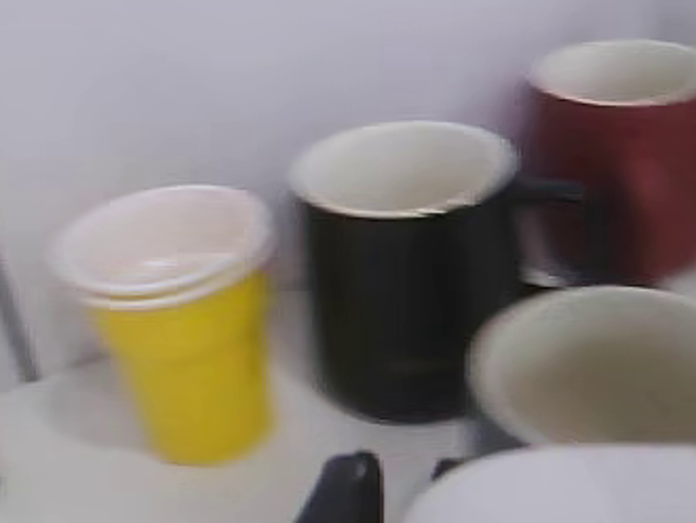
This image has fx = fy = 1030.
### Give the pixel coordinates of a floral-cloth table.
I don't see the floral-cloth table anywhere in the frame.

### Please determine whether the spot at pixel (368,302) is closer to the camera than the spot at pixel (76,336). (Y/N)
Y

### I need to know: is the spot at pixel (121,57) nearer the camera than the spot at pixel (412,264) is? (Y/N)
N

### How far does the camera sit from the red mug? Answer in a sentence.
That's 16.1 in.

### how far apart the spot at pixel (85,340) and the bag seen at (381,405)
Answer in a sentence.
This photo doesn't show any bag.

